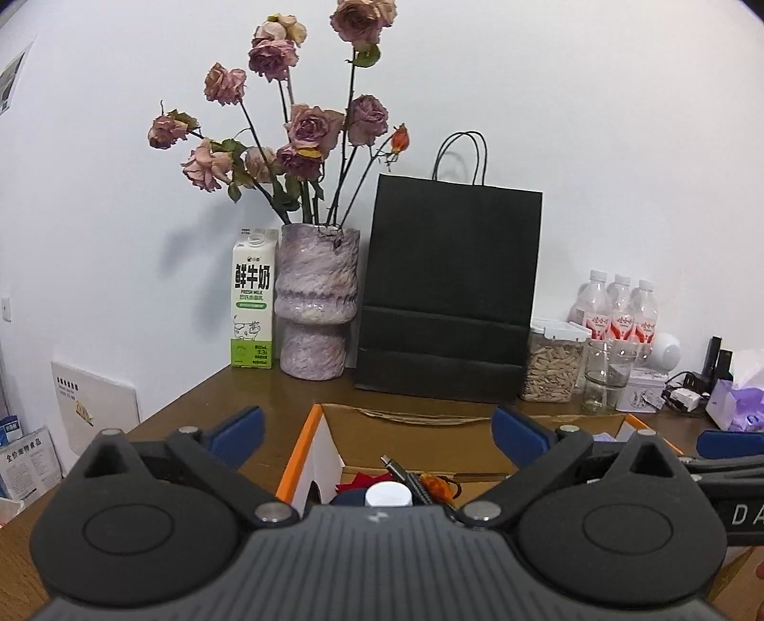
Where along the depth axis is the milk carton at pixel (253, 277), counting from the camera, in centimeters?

Roughly 55.6 cm from the viewpoint.

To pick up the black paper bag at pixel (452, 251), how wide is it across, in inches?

About 9.9 in, judging by the image.

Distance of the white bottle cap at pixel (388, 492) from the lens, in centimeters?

Approximately 21.1 cm.

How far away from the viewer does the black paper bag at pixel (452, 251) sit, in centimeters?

Approximately 51.0 cm.

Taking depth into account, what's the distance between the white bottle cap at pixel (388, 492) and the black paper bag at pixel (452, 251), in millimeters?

It's about 381 mm.

